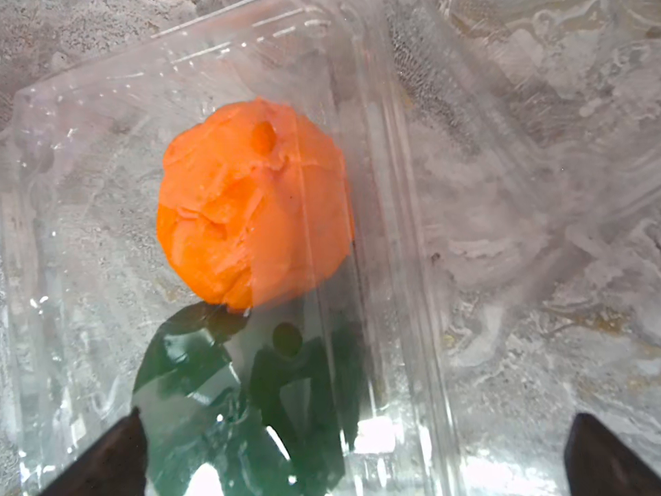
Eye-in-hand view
1. How should the gripper move sideways to line up with the orange at (254, 219): to the left or to the right?
left
2. Retreating from the orange at (254, 219): gripper down or up in the image?
down
